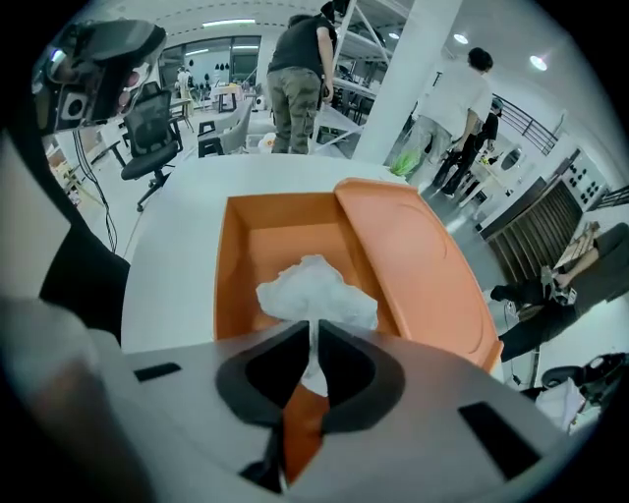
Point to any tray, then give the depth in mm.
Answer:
<257, 245>, 170 millimetres
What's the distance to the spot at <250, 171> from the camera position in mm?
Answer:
261 millimetres
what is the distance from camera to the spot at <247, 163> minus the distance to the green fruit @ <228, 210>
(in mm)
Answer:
There isn't a green fruit in this view.
